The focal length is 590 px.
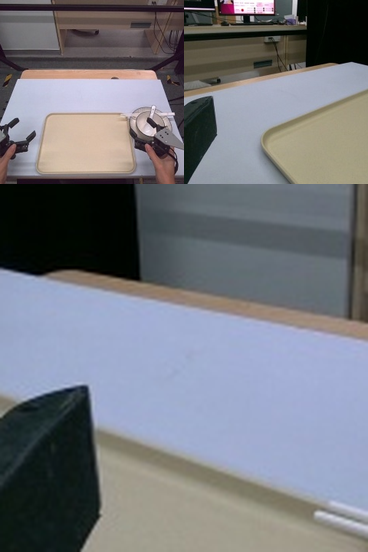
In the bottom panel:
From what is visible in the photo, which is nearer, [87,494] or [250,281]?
[87,494]

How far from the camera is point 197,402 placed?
1.264 feet

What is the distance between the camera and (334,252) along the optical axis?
1.500m

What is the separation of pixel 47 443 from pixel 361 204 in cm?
149.0

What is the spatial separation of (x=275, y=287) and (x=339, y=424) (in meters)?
1.348

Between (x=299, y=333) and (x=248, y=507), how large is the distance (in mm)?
240

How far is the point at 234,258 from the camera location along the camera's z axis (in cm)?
170.5

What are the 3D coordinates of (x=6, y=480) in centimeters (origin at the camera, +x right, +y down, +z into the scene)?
(-2.0, 1.3, 7.3)

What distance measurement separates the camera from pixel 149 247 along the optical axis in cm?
189.4

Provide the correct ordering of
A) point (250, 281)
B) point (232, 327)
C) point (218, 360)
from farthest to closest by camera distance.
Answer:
point (250, 281) → point (232, 327) → point (218, 360)

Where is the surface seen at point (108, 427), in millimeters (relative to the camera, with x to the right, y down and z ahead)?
(-43, 36, 365)

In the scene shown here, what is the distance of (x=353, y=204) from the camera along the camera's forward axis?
1437mm

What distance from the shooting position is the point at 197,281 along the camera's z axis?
1.826 metres

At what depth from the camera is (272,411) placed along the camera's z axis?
367 millimetres

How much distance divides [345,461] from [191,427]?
0.316ft

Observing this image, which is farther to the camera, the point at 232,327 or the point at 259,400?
the point at 232,327

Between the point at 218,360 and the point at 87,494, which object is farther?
the point at 218,360

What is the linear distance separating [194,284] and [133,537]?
1.608 metres

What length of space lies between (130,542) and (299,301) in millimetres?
1426

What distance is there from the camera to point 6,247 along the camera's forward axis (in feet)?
4.550

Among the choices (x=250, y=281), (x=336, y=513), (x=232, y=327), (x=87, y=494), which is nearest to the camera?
(x=87, y=494)

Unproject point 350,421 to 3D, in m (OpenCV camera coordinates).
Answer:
(0.102, 0.033, 0.347)

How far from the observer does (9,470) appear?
0.074 meters
